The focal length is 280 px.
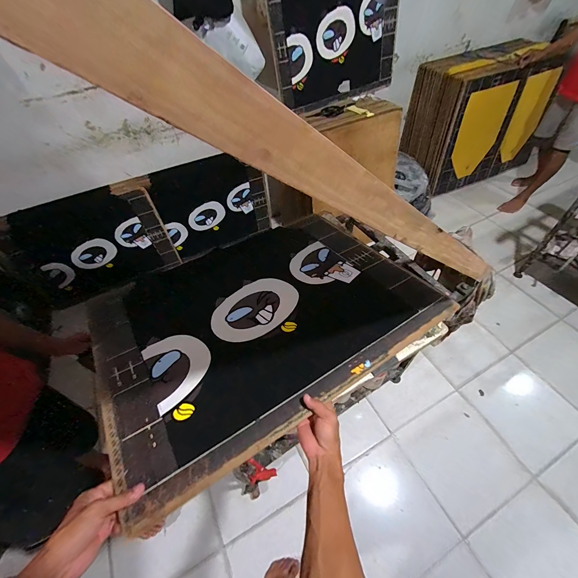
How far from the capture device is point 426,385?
1396 millimetres

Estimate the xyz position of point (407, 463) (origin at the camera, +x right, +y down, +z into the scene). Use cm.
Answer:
(50.8, 74.5, 120.1)

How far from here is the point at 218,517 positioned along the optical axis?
1.134 meters

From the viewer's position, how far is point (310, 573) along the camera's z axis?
0.344m

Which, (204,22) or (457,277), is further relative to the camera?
(204,22)

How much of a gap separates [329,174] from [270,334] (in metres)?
0.485

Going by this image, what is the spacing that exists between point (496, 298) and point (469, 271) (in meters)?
1.438

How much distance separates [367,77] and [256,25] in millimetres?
702

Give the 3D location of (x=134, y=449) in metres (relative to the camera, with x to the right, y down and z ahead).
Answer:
(-0.258, 0.268, 0.470)

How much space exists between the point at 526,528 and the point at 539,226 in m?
1.965

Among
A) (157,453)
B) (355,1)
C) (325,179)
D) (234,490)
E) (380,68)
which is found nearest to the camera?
(325,179)

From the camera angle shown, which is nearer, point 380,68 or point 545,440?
point 545,440

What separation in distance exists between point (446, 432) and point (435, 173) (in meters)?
1.950

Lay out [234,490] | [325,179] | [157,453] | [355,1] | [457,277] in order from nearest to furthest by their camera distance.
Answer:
[325,179], [157,453], [457,277], [234,490], [355,1]

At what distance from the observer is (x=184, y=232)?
189.5 centimetres

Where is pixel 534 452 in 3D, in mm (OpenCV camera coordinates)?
(1075, 713, 1228)

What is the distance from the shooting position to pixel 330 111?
1562 millimetres

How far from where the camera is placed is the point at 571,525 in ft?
3.354

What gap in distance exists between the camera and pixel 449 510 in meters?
1.125

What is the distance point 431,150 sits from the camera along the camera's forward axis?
224.7cm

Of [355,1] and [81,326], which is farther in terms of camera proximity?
[81,326]

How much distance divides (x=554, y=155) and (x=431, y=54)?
115.8 centimetres

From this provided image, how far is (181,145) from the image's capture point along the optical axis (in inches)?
64.26
